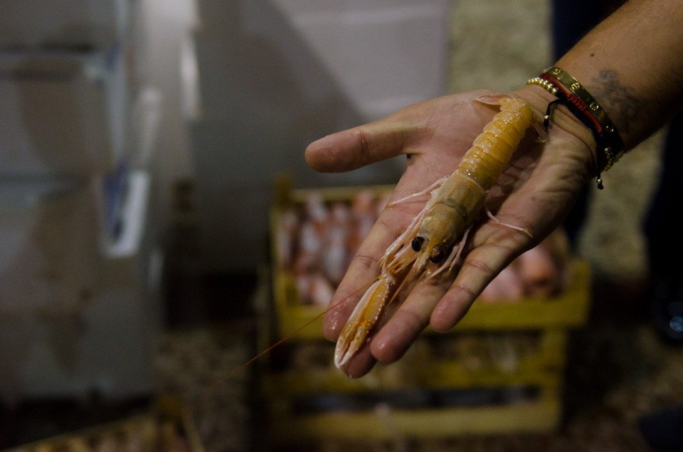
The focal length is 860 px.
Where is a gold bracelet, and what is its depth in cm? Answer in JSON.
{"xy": [597, 113], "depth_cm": 47.4}
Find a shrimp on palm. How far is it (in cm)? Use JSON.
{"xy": [441, 221], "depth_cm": 46.6}
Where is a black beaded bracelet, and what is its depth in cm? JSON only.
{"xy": [584, 114], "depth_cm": 47.6}
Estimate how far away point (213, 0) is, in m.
0.701
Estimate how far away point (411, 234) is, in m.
0.471
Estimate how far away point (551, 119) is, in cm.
48.3
